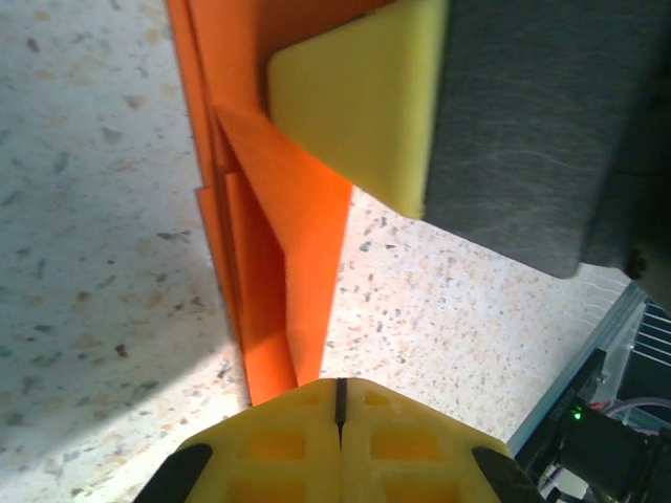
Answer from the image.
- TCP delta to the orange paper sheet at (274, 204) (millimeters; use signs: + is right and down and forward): [-16, -39, 22]
